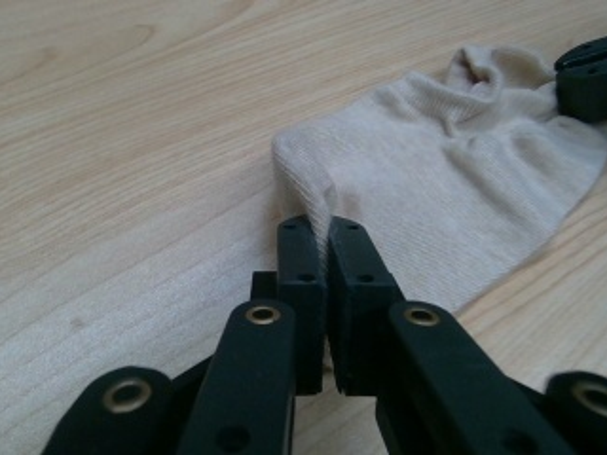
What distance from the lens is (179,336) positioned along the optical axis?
11.0 centimetres

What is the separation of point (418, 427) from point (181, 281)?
0.254 ft

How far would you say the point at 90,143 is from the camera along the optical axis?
13.9 centimetres

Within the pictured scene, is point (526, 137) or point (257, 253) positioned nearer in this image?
point (257, 253)

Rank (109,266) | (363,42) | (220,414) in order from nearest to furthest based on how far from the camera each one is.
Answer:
(220,414) → (109,266) → (363,42)

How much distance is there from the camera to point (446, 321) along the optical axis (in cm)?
7.0

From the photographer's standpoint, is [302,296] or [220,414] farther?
[302,296]

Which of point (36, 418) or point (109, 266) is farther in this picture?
point (109, 266)

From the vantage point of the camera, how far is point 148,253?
0.397 ft

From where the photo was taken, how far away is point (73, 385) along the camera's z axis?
99 millimetres

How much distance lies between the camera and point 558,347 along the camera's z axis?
0.414ft

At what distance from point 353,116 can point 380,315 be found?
0.346 feet

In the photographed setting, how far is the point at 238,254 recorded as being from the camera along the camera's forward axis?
0.125 metres

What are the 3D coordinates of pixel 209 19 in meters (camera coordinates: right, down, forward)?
(-0.043, -0.095, 0.185)

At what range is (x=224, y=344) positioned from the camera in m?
0.062

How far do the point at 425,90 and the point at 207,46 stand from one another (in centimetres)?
9.4

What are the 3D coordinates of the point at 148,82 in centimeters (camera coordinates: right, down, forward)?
(-6.1, -5.7, 15.9)

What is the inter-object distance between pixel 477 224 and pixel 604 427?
0.089 metres

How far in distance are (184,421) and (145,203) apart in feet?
0.276

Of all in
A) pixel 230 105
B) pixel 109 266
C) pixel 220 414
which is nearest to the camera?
pixel 220 414

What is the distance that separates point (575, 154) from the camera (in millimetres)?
170

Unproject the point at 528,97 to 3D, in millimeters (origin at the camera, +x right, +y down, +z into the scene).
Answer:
(95, -55, 180)

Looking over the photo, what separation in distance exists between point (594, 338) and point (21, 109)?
20.6 cm
